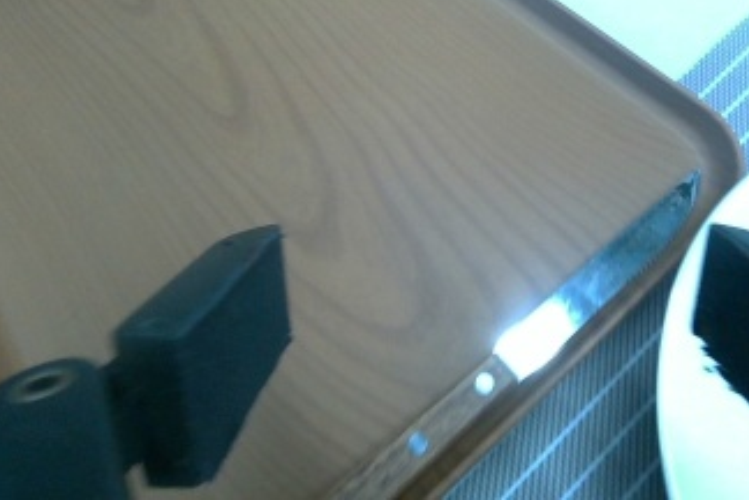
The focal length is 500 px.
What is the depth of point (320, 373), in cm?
17.3
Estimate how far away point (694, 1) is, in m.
0.243
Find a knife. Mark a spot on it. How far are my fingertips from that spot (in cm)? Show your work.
Where the fingertips would meet: at (485, 251), depth ≈ 11.2 cm
Knife: at (586, 285), depth ≈ 18.0 cm
Ahead = object depth - fingertip depth = 18.0 - 11.2 = 6.8 cm
Right of the fingertips ≈ 4.2 cm
Down from the fingertips ≈ 1.7 cm
Total distance = sqrt(ahead^2 + right^2 + down^2) = sqrt(6.8^2 + 4.2^2 + 1.7^2) = 8.2 cm
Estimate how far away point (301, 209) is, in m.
0.201
